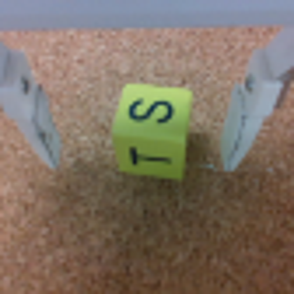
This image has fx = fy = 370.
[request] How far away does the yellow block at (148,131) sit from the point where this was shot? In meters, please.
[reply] About 0.16 m
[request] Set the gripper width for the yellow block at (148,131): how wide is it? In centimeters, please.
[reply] About 3 cm
